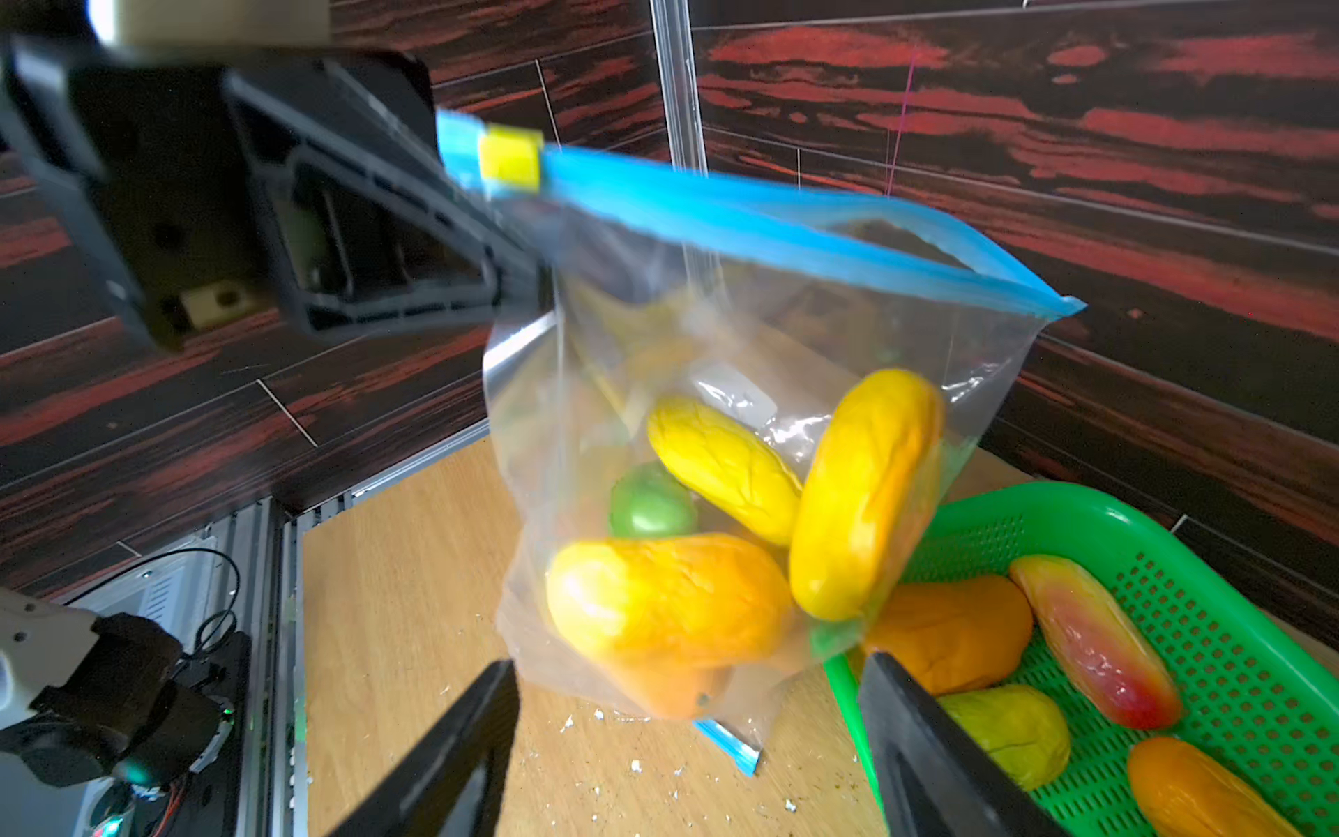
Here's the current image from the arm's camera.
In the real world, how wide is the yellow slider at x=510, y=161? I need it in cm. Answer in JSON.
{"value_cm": 1.5}
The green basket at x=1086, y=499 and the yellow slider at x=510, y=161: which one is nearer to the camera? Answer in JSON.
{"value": "yellow slider"}
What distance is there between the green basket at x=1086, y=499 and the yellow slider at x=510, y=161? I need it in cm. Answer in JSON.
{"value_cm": 44.2}
